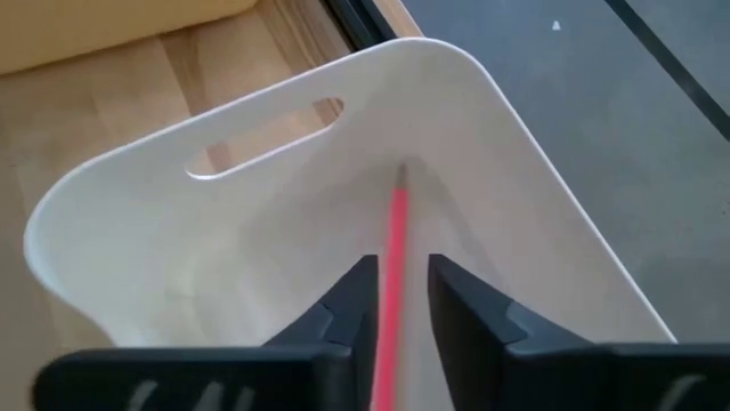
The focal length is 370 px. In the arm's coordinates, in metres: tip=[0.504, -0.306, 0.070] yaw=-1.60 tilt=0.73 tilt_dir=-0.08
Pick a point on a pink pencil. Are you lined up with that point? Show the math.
Pink pencil: at (396, 268)
Going straight down, the gripper lands at: (390, 296)
Gap right in the image ≈ 0.003 m
Gap up in the image ≈ 0.012 m
Image right, in the arm's axes = (cos(yaw), sin(yaw)) = (cos(-1.60), sin(-1.60)) = (-0.029, -1.000)
Image up, in the arm's axes = (-sin(yaw), cos(yaw)) = (1.000, -0.029)
Move = gap right · image right + gap up · image up = 0.003 · (-0.029, -1.000) + 0.012 · (1.000, -0.029) = (0.012, -0.003) m
Target = tip + move = (0.504, -0.306) + (0.012, -0.003) = (0.516, -0.309) m
Distance to move = √(0.012² + (-0.003)²) = 0.012 m
Lined up (within 0.02 m)? 0.012 < 0.02, so yes
